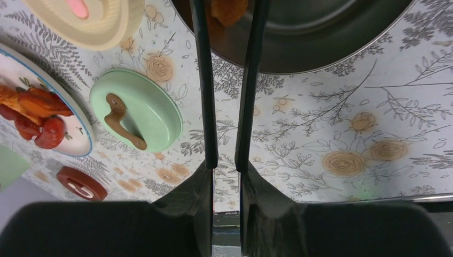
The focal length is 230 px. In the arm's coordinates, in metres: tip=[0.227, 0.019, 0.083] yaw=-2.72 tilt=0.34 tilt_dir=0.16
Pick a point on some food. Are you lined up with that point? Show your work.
Food: pixel (228, 12)
Spot straight below the gripper: (257, 91)
Error right in the image ≈ -0.013 m
Error up in the image ≈ 0.074 m
Image right, in the arm's axes = (cos(yaw), sin(yaw)) = (cos(-2.72), sin(-2.72)) = (-0.912, -0.409)
Image up, in the arm's axes = (-sin(yaw), cos(yaw)) = (0.409, -0.912)
Move = error right × image right + error up × image up = -0.013 × (-0.912, -0.409) + 0.074 × (0.409, -0.912) = (0.042, -0.062) m
New position = tip + move = (0.227, 0.019) + (0.042, -0.062) = (0.269, -0.043) m
Distance to move = √(0.042² + (-0.062)²) = 0.075 m
Lined up (within 0.02 m)? 0.075 ≥ 0.02, so no
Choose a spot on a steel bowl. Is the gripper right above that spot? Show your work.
Steel bowl: pixel (320, 30)
Spot straight below the gripper: (257, 91)
Error right in the image ≈ 0.037 m
Error up in the image ≈ 0.061 m
Image right, in the arm's axes = (cos(yaw), sin(yaw)) = (cos(-2.72), sin(-2.72)) = (-0.912, -0.409)
Image up, in the arm's axes = (-sin(yaw), cos(yaw)) = (0.409, -0.912)
Move = error right × image right + error up × image up = 0.037 × (-0.912, -0.409) + 0.061 × (0.409, -0.912) = (-0.009, -0.071) m
New position = tip + move = (0.227, 0.019) + (-0.009, -0.071) = (0.218, -0.052) m
Distance to move = √((-0.009)² + (-0.071)²) = 0.072 m
Lined up (within 0.02 m)? 0.072 ≥ 0.02, so no
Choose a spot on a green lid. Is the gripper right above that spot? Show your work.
Green lid: pixel (151, 120)
Spot straight below the gripper: (257, 91)
Error right in the image ≈ -0.105 m
Error up in the image ≈ -0.046 m
Image right, in the arm's axes = (cos(yaw), sin(yaw)) = (cos(-2.72), sin(-2.72)) = (-0.912, -0.409)
Image up, in the arm's axes = (-sin(yaw), cos(yaw)) = (0.409, -0.912)
Move = error right × image right + error up × image up = -0.105 × (-0.912, -0.409) + (-0.046) × (0.409, -0.912) = (0.077, 0.085) m
New position = tip + move = (0.227, 0.019) + (0.077, 0.085) = (0.304, 0.104) m
Distance to move = √(0.077² + 0.085²) = 0.115 m
Lined up (within 0.02 m)? 0.115 ≥ 0.02, so no
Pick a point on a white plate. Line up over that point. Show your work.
White plate: pixel (21, 74)
Spot straight below the gripper: (257, 91)
Error right in the image ≈ -0.303 m
Error up in the image ≈ -0.035 m (measured in the arm's xy plane; from this camera angle, the point appears above the landing spot)
Image right, in the arm's axes = (cos(yaw), sin(yaw)) = (cos(-2.72), sin(-2.72)) = (-0.912, -0.409)
Image up, in the arm's axes = (-sin(yaw), cos(yaw)) = (0.409, -0.912)
Move = error right × image right + error up × image up = -0.303 × (-0.912, -0.409) + (-0.035) × (0.409, -0.912) = (0.262, 0.156) m
New position = tip + move = (0.227, 0.019) + (0.262, 0.156) = (0.489, 0.175) m
Distance to move = √(0.262² + 0.156²) = 0.305 m
Already lined up (within 0.02 m)? 0.305 ≥ 0.02, so no
